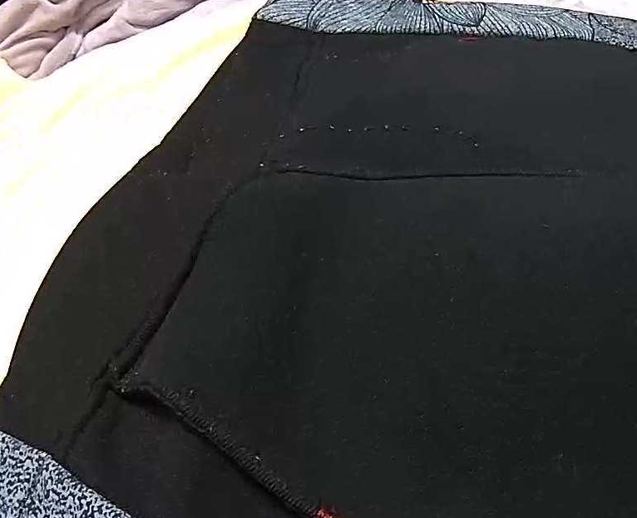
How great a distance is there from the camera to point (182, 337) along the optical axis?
14.6 cm

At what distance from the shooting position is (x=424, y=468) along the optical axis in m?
0.114

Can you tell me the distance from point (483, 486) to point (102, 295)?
134mm

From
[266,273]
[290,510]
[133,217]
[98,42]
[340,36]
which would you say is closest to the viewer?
[290,510]

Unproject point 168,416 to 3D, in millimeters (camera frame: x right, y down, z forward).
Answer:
(-43, 40, 134)

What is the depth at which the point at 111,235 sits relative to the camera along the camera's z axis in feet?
0.608

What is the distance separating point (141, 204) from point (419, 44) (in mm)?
169

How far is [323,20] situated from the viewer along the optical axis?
0.305 meters

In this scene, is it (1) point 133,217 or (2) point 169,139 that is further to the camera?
(2) point 169,139

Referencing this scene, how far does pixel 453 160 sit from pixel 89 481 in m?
0.165

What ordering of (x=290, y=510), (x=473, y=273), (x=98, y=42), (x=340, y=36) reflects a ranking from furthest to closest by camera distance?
(x=98, y=42)
(x=340, y=36)
(x=473, y=273)
(x=290, y=510)

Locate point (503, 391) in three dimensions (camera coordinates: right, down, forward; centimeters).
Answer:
(4.5, 3.2, 11.8)

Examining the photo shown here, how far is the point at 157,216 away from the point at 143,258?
0.069 ft

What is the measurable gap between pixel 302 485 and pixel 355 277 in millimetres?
65

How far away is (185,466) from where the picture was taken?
12.5 cm

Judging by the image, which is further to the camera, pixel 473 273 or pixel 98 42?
pixel 98 42

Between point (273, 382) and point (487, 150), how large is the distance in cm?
12.1

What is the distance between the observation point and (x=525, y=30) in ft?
0.859

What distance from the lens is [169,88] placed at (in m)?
0.358

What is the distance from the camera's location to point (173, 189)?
203mm

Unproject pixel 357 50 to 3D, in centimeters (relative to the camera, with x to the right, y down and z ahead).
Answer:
(1.5, -12.1, 28.1)

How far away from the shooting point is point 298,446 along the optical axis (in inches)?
4.90

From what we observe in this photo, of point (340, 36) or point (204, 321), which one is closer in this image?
point (204, 321)
